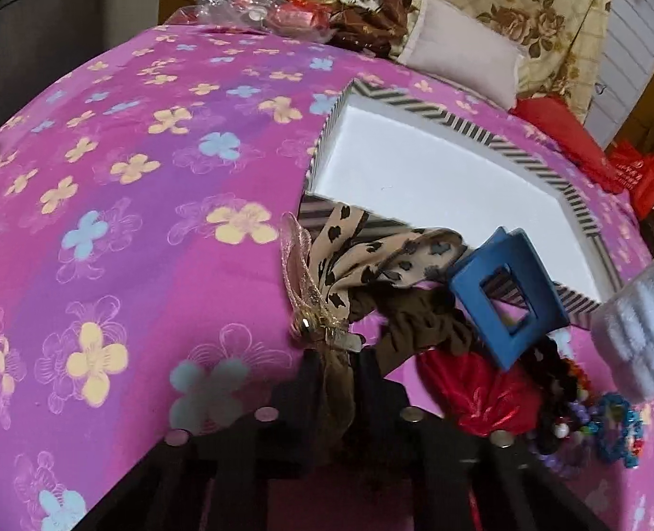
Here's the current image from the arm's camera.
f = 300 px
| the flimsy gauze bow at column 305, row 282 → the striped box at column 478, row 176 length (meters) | 0.255 |
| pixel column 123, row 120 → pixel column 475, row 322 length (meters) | 0.352 |
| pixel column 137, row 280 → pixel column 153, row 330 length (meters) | 0.033 |
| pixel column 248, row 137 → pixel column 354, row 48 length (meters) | 0.701 |
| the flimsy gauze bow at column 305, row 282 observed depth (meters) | 0.128 |
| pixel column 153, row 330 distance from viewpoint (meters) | 0.124 |
